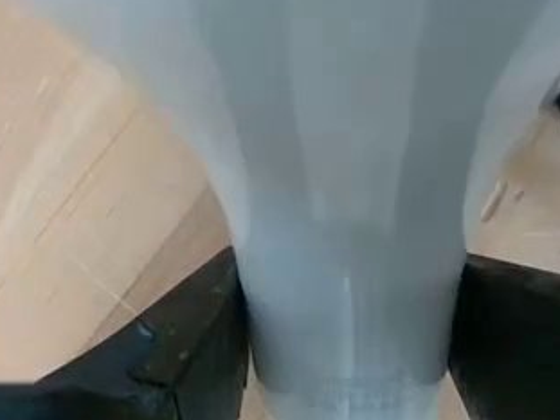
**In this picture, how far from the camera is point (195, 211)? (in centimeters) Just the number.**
12.3

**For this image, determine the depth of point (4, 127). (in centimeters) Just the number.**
12.6

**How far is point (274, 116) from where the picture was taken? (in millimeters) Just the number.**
63

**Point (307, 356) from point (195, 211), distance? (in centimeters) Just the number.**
4.6

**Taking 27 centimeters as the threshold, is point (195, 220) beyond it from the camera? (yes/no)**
no

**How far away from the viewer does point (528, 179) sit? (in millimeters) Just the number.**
121

